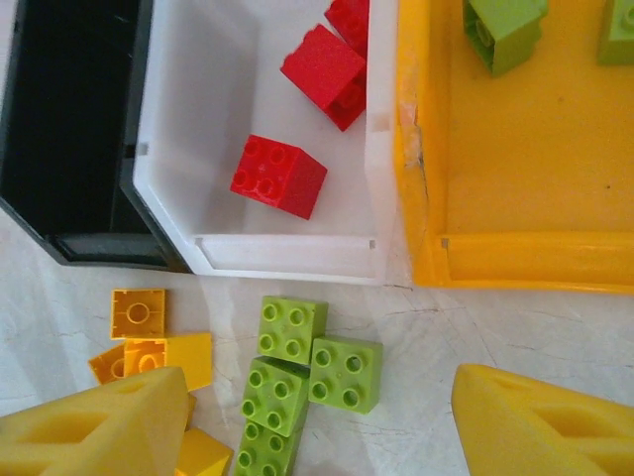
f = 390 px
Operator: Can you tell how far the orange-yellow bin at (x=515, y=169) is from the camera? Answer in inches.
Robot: 7.2
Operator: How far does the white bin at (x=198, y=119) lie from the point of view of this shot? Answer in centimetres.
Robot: 20.5
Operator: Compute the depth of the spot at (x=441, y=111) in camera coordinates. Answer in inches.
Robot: 6.6
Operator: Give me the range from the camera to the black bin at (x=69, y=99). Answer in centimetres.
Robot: 26.4
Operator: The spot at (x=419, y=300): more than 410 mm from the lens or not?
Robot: no
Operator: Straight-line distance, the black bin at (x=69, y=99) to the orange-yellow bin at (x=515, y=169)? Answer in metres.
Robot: 0.282
